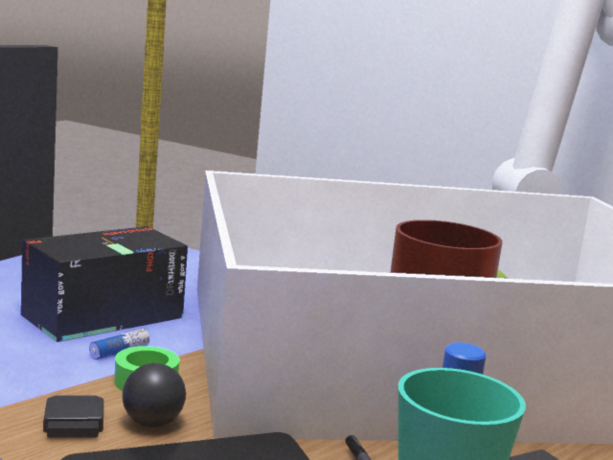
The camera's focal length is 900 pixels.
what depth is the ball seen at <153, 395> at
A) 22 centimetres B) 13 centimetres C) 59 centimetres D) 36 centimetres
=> C) 59 centimetres
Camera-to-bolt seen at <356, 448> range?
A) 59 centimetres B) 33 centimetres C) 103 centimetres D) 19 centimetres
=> A) 59 centimetres
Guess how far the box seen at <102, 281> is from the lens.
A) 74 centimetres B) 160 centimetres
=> A) 74 centimetres
